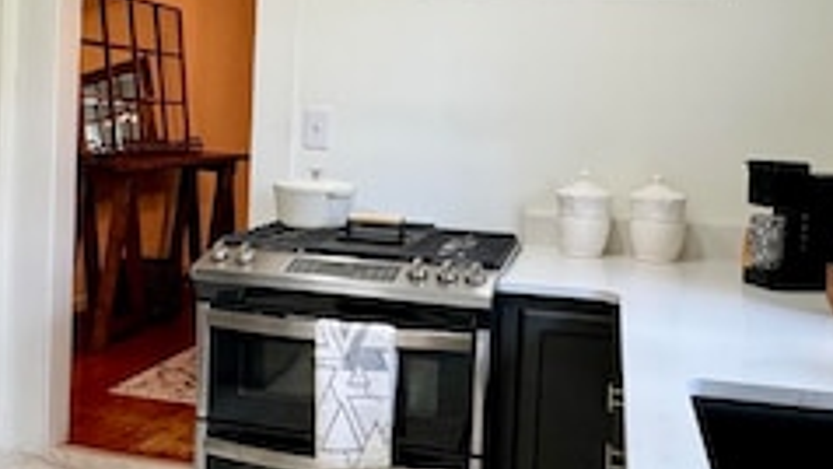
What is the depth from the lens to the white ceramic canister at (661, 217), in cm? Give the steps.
Edge pixels: (657, 180), (657, 263)
Real size parallel to the image plane ≈ 24.0 cm
Size in pixels = 263 - 180 = 83 px
Focal length ≈ 940 px
Depth = focal length * real size / size in pixels = 940 * 24.0 / 83 = 271.8 cm
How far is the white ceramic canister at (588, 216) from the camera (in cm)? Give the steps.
Edge pixels: (584, 174), (584, 258)
Real size parallel to the image plane ≈ 24.7 cm
Size in pixels = 258 - 174 = 84 px
Depth = focal length * real size / size in pixels = 940 * 24.7 / 84 = 276.4 cm
